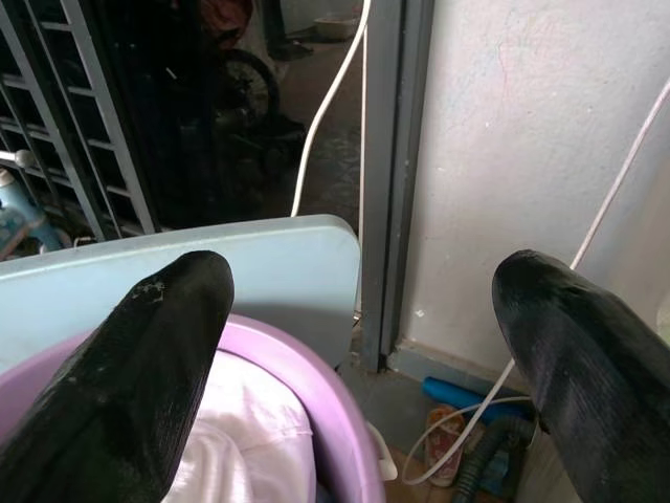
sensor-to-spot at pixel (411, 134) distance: 27 inches
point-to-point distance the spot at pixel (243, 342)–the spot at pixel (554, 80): 21 inches
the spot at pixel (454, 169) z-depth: 29 inches
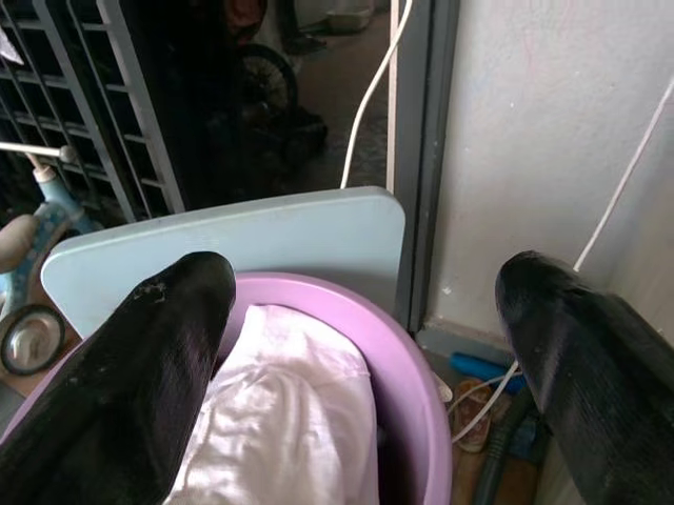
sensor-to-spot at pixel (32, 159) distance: 45 inches
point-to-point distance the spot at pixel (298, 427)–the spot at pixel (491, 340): 30 inches
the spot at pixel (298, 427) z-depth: 13 inches
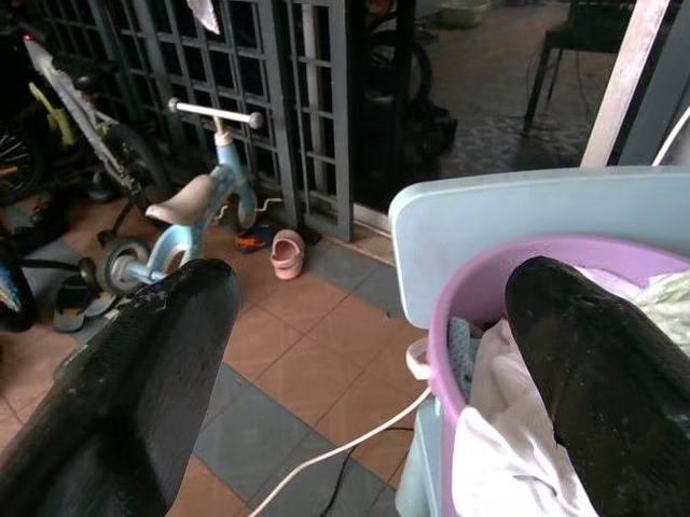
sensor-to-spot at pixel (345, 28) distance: 41 inches
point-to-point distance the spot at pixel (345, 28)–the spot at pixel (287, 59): 8 inches
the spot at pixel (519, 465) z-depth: 11 inches
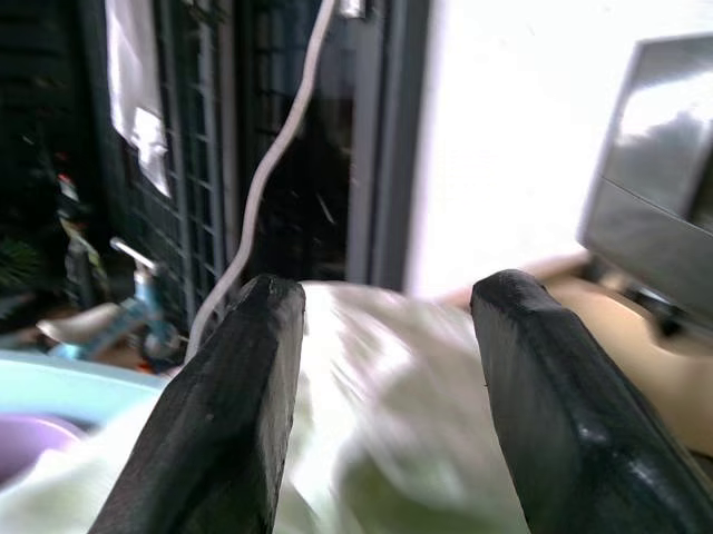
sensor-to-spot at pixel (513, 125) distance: 21 inches
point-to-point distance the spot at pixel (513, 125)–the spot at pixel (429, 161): 6 inches
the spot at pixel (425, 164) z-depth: 26 inches
